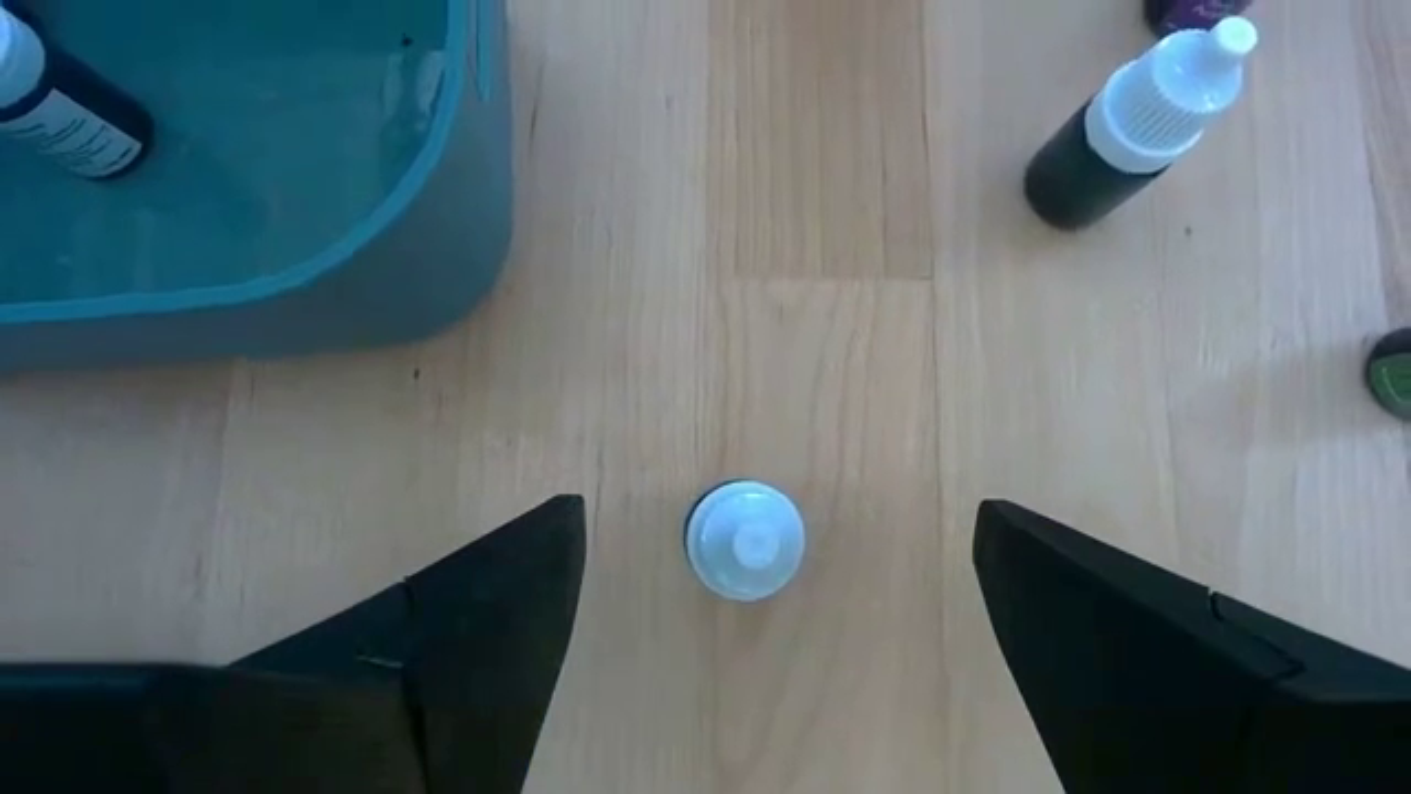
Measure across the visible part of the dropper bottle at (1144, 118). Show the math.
Real span ≈ 1.7 cm
Endpoints: (1108, 82), (1180, 154)
Span in the image = √((1180 − 1108)² + (154 − 82)²) = 102 px
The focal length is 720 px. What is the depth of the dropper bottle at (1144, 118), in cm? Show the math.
Distance = focal length × real span ÷ span in the image = 720 × 1.7 ÷ 102 = 12.0 cm
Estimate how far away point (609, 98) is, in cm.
15.0
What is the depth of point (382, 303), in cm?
10.1
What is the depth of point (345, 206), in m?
0.144
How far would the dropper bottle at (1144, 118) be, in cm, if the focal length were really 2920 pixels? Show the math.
Distance = focal length × real span ÷ span in the image = 2920 × 1.7 ÷ 102 = 48.7 cm
